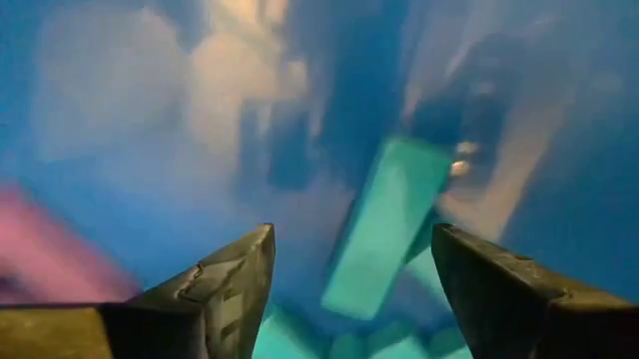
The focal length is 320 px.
Across and up/down, how far is the pink block seen at 40,239 from where the TCP is pointing? Report lengths in cm. Round it.
Answer:
15 centimetres left, then 3 centimetres down
how far ahead of the gripper tips is the pink block seen at 40,239 along its axis
Report lengths in cm. Round it.
Answer:
5 centimetres
